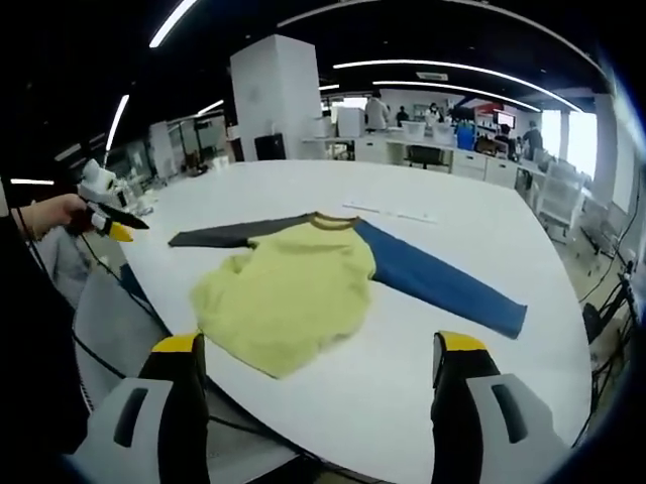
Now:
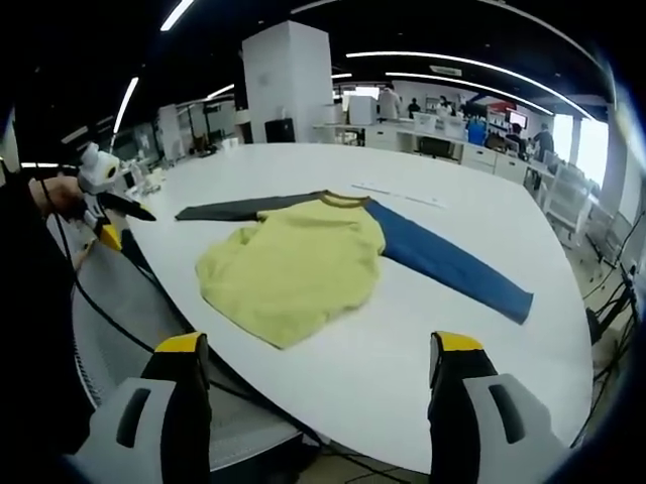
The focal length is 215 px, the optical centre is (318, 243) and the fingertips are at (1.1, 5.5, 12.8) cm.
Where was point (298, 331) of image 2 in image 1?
[293, 360]
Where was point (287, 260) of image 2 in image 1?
[279, 289]
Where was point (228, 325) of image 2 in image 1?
[225, 356]
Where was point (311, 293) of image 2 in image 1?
[304, 323]
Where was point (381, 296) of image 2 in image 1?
[373, 322]
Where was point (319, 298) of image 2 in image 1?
[312, 327]
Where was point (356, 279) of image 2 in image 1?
[348, 306]
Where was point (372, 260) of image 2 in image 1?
[364, 285]
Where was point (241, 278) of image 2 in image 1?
[236, 308]
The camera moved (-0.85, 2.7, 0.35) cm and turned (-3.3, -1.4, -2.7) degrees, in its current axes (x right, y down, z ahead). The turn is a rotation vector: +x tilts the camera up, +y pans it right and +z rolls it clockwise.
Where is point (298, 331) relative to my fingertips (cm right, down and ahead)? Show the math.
In image 1: (293, 360)
Lens distortion: too large to triangulate
Depth ≈ 25.9 cm
Right of the camera ≈ -2.6 cm
Down from the camera ≈ 11.4 cm
From the fingertips = (right, down, depth) − fingertips = (-2.6, 11.4, 25.9) − (1.1, 5.5, 12.8) = (-3.7, 5.9, 13.1) cm
Between the fingers? no
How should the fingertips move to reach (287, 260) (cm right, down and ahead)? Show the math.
In image 1: (279, 289)
Lens distortion: too large to triangulate
Depth ≈ 37.0 cm
Right of the camera ≈ -5.5 cm
Down from the camera ≈ 3.1 cm
From the fingertips = (right, down, depth) − fingertips = (-5.5, 3.1, 37.0) − (1.1, 5.5, 12.8) = (-6.6, -2.4, 24.2) cm
Between the fingers? no
